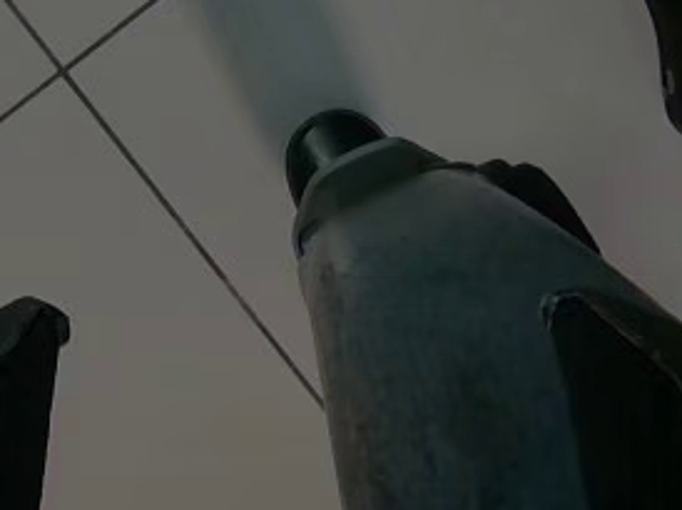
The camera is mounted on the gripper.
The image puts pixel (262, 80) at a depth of 603 millimetres.
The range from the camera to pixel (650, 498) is 92 millimetres.
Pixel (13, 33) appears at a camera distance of 575 millimetres.
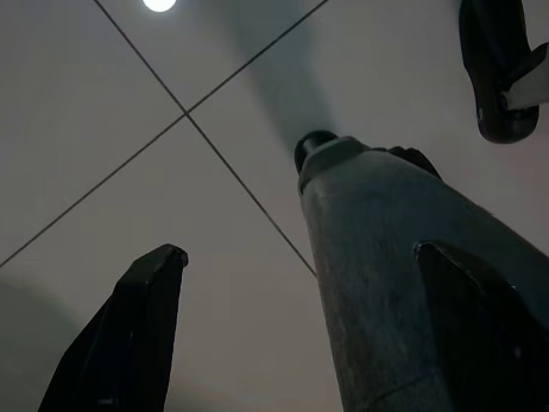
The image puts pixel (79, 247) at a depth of 651 millimetres.
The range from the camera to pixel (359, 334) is 130 millimetres.
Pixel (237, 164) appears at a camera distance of 618 millimetres.
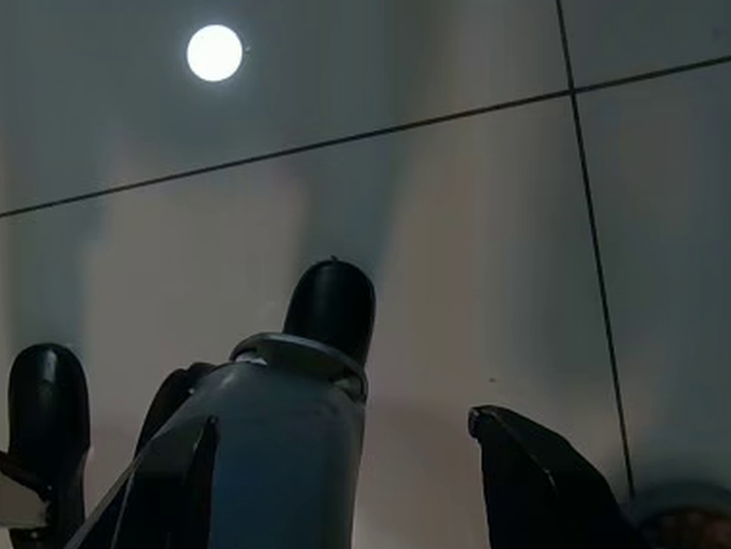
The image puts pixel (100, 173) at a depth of 617 millimetres.
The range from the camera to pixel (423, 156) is 605 millimetres.
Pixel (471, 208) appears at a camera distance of 606 millimetres.
